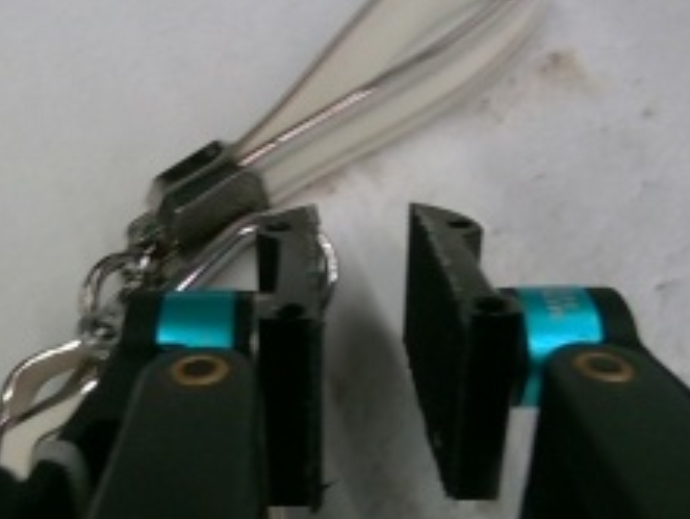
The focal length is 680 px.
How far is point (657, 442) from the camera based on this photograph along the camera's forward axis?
0.203 feet

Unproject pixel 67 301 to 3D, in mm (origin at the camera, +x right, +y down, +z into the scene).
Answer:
(-49, 7, 118)

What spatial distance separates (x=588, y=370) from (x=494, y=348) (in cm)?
1.0

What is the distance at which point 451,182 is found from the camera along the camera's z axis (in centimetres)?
12.6

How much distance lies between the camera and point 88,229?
0.125 metres

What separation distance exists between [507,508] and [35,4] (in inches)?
5.72

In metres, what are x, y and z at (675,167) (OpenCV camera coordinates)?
(0.059, -0.016, 0.126)

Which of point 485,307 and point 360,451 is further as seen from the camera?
point 360,451

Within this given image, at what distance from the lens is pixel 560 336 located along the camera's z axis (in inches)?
3.05

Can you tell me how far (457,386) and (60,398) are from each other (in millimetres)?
58

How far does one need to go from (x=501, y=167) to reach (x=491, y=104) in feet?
0.049

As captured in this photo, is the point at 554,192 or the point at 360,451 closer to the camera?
the point at 360,451

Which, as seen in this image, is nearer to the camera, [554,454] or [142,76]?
[554,454]

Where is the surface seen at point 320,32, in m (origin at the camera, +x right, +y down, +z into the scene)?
(-0.005, -0.047, 0.146)

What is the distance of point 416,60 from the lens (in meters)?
0.130

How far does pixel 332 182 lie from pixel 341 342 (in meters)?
0.032

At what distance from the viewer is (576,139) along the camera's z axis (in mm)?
129

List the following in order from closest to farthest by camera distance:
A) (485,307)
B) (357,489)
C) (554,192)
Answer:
(485,307) < (357,489) < (554,192)

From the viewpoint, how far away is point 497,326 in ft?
0.251

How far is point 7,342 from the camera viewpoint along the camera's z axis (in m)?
0.115

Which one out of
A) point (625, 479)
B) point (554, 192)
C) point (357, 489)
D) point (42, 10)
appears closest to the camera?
point (625, 479)

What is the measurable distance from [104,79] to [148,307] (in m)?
0.078

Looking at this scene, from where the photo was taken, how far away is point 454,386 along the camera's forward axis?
0.081 m
